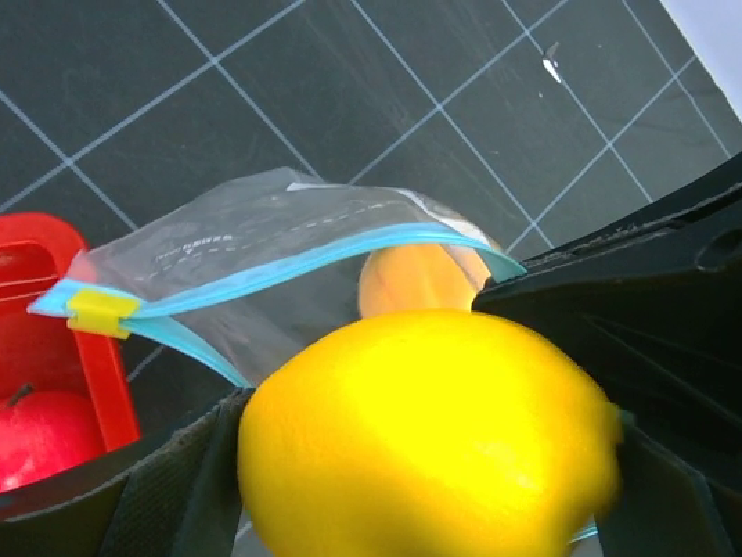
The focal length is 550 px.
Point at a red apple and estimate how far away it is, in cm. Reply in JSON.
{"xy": [44, 432], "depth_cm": 23.1}
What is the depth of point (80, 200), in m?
0.298
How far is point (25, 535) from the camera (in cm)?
6.2
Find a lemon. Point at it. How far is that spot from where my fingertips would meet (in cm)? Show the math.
Where the fingertips would meet: pixel (416, 402), depth ≈ 14.9 cm
Lemon: pixel (425, 460), depth ≈ 9.8 cm
Forward = object depth − fingertip depth = 9.8 − 14.9 = -5.1 cm
Right of the fingertips ≈ 0.3 cm
Down from the fingertips ≈ 0.4 cm
Total distance = √(forward² + right² + down²) = √((-5.1)² + 0.3² + 0.4²) = 5.1 cm
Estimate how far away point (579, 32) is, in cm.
43.4
